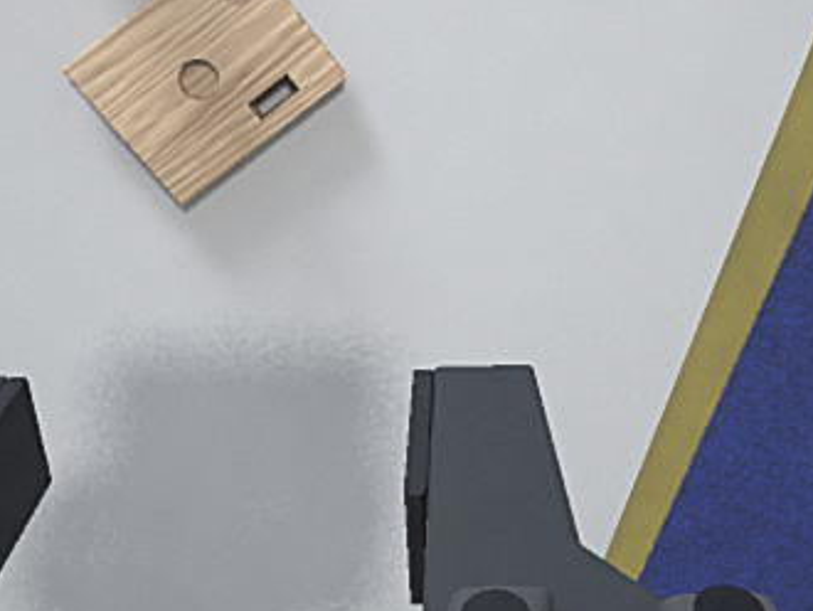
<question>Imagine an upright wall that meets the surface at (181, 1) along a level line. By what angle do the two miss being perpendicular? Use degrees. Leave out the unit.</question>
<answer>0</answer>
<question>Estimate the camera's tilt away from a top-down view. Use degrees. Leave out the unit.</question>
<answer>19</answer>
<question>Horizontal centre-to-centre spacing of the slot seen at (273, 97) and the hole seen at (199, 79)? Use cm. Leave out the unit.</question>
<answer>2.2</answer>
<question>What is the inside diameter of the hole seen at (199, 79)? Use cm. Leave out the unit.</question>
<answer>1.2</answer>
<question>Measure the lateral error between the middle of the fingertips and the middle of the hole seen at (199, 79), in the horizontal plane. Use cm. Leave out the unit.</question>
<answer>2.6</answer>
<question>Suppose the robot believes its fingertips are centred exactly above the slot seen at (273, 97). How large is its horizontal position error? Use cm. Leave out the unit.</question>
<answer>0.6</answer>
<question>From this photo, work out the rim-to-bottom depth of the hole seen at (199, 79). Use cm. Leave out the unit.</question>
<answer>0.6</answer>
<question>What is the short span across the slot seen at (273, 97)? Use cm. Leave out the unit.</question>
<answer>0.6</answer>
